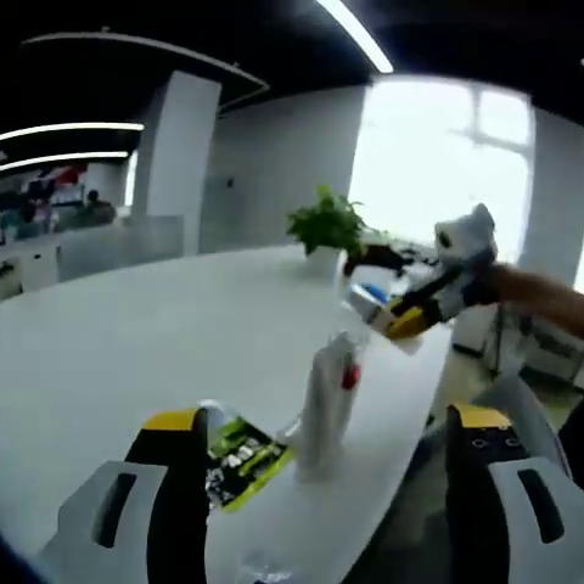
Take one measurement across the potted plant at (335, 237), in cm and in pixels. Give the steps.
Actual span ≈ 27.4 cm
Edges: (310, 206), (350, 255)
Span in the image = √((350 − 310)² + (255 − 206)²) = 63 px
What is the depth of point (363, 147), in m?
2.15
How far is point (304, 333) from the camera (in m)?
0.60
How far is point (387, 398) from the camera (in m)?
0.41
